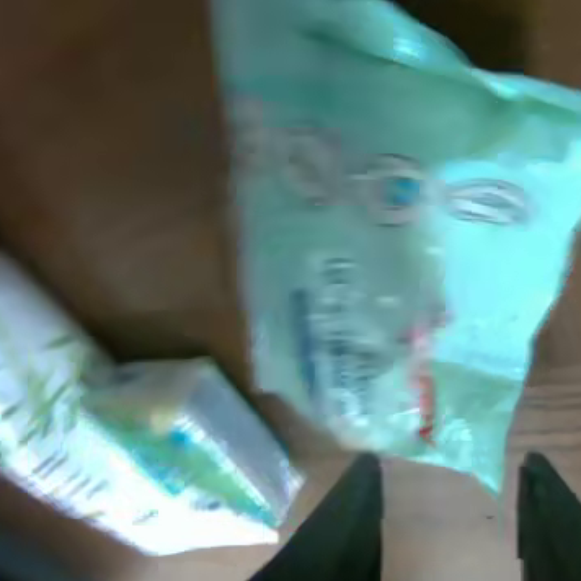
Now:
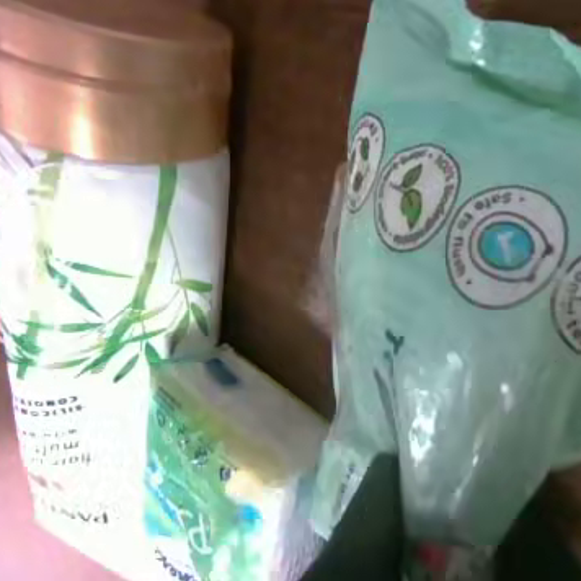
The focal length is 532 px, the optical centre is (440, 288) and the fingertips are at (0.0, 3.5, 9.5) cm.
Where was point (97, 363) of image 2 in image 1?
[46, 426]
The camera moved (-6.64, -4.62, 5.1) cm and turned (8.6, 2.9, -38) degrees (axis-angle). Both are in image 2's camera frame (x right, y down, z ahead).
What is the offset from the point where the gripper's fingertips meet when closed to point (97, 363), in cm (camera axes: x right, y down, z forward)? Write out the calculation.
Match in image 1: (46, 426)
Lens distortion: small
Corrected for the turn = (46, 426) rotated by (-8.6, -2.9, 38) degrees = (-29, 214)
Disparity in y = 214 - 363 = -149 px
Pixels from centre = 214 - 288 = -74 px
Depth = (focal length · move down - pixels from centre · move ahead) / disparity = (532 · (-4.62) - (-74) · 5.1) / (-149) = (-2457.84 - (-377.4)) / (-149) = -2080.44 / (-149) = 14.0 cm
Right of the camera ≈ -9.2 cm
Down from the camera ≈ 2.0 cm
Offset = (right, down, depth) - fingertips = (-9.2, 2.0, 14.0) - (0.0, 3.5, 9.5) = (-9.2, -1.5, 4.5) cm
Between the fingers? no
